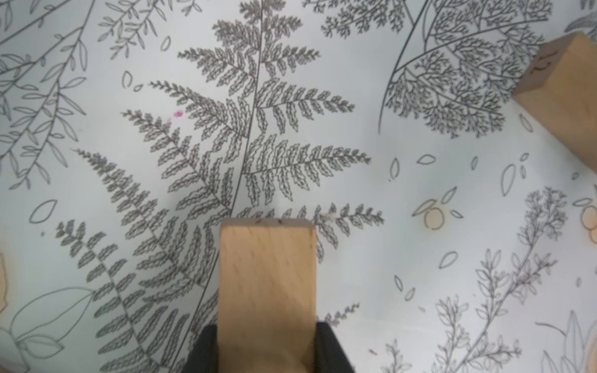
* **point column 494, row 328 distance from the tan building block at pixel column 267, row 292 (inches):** 4
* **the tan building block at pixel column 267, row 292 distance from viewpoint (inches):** 4
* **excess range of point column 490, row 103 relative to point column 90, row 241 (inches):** 1
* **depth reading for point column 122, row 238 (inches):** 4
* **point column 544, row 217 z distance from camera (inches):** 5
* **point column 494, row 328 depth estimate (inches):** 5
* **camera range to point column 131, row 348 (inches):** 4
